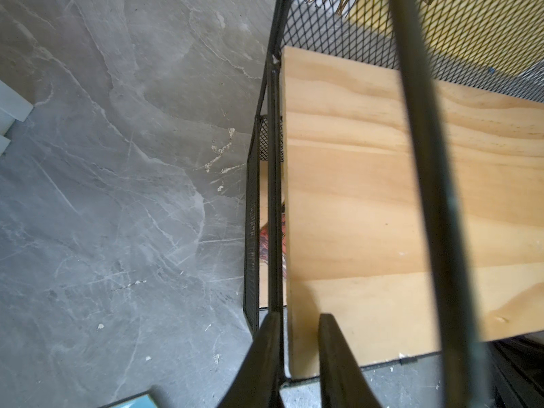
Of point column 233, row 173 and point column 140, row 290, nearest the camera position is point column 140, row 290.
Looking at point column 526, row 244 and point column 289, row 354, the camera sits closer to point column 289, row 354.
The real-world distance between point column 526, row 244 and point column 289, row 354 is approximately 15.9 centimetres.
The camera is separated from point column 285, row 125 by 11.7 centimetres.
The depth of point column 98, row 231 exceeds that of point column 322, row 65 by 11.0 centimetres.
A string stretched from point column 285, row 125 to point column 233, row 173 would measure 16.6 centimetres.
